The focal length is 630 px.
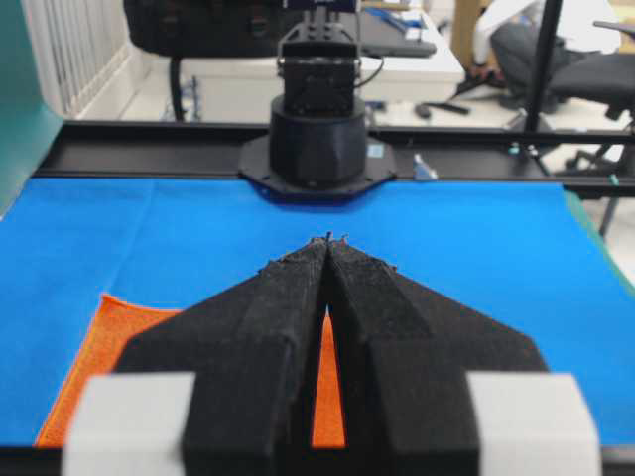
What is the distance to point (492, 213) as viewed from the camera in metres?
0.789

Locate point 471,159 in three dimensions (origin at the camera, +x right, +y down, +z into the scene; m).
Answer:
(0.246, -0.111, 0.937)

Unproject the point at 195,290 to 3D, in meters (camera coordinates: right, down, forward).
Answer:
(-0.111, 0.057, 0.637)

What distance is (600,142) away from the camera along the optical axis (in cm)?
99.3

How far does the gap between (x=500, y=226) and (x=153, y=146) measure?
522mm

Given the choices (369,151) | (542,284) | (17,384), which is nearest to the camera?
(17,384)

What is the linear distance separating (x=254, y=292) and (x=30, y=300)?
57.8cm

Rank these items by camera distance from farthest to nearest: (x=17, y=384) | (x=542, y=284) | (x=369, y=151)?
1. (x=369, y=151)
2. (x=542, y=284)
3. (x=17, y=384)

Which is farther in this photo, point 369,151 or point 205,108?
point 205,108

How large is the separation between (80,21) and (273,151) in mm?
890

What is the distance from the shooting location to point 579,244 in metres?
0.729

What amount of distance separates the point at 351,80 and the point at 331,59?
0.035 m

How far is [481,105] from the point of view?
3.758 meters

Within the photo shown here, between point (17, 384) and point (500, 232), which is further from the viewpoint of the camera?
point (500, 232)

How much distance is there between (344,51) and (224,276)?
1.013 feet

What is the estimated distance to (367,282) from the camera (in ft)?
0.367

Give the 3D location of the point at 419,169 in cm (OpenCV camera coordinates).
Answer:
(16.0, -9.2, 89.5)

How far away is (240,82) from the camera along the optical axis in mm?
1342

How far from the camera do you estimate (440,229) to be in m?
0.751

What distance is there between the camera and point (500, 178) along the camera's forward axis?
878 millimetres

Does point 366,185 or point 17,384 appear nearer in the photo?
point 17,384

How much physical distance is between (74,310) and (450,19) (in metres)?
3.717

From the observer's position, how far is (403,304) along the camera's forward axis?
0.096m
